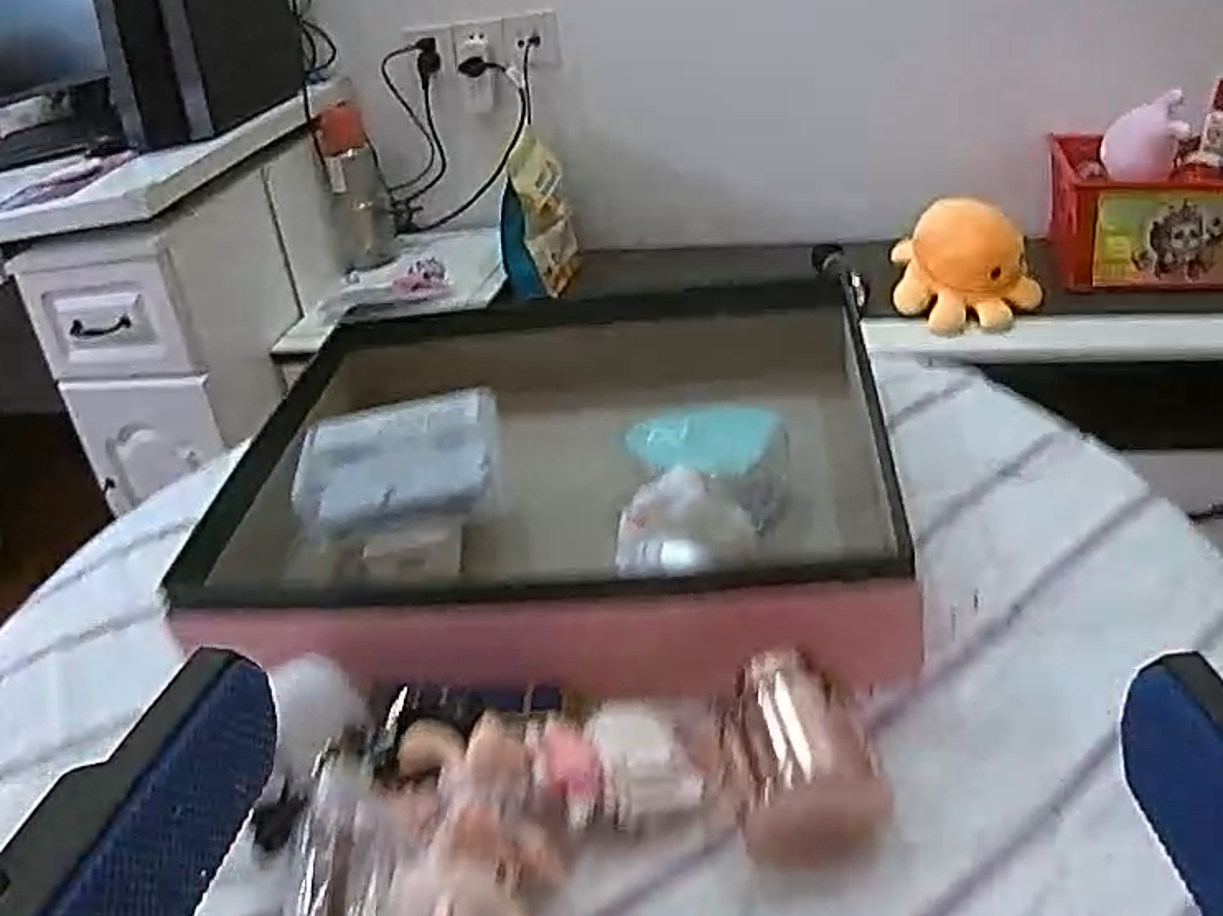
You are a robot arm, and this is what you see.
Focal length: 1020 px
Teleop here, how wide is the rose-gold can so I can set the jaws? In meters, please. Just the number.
0.041
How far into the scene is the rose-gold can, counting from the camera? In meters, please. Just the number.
0.259
